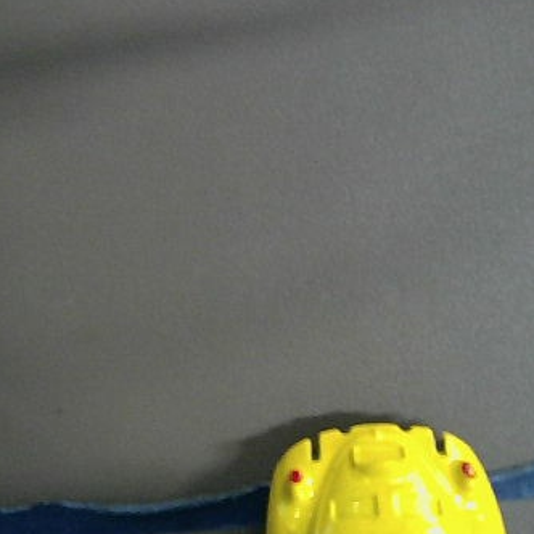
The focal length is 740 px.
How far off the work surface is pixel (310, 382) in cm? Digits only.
0.0
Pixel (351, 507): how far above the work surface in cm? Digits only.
2.4
